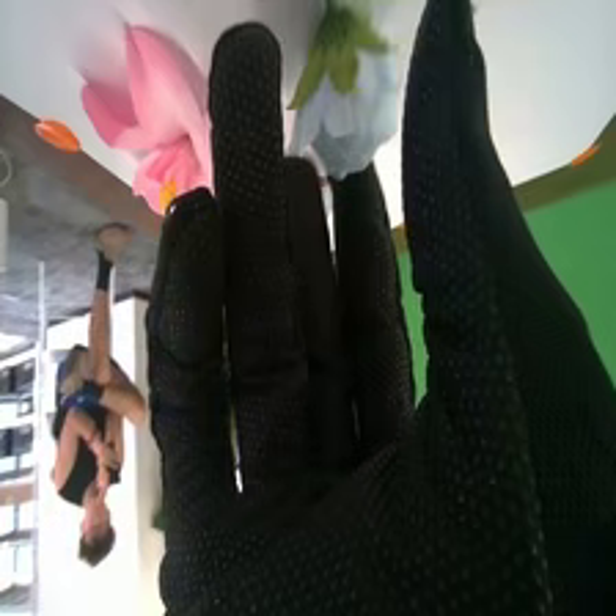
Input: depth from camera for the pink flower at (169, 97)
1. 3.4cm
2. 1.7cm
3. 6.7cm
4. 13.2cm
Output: 4
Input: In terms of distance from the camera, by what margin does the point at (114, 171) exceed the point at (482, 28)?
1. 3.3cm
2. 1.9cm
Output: 1
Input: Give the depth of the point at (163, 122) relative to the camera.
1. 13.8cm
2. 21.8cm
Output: 1
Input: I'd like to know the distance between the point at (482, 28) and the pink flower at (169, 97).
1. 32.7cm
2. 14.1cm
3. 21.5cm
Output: 2
